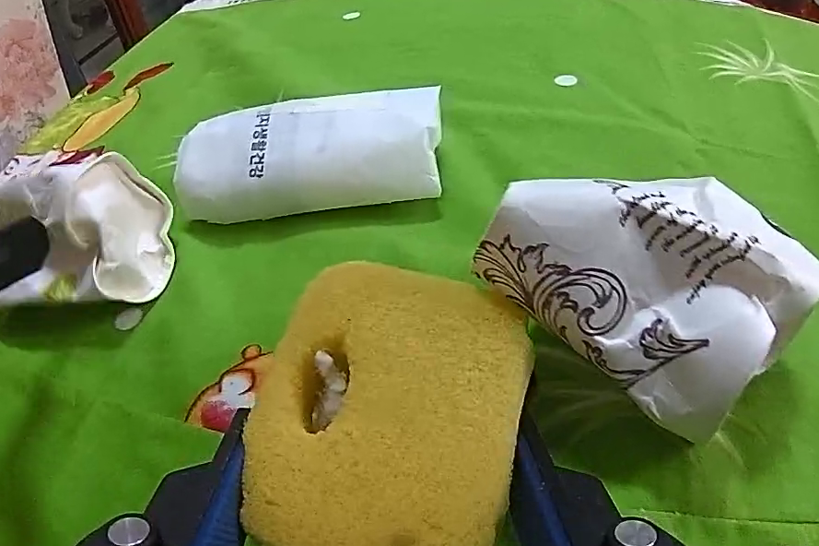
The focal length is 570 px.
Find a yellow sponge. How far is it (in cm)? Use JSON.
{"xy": [389, 502], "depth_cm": 9.5}
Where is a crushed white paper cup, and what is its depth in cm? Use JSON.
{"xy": [671, 285], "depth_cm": 9.9}
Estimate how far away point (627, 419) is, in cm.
12.8
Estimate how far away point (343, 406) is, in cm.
10.6
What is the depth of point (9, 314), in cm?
19.5
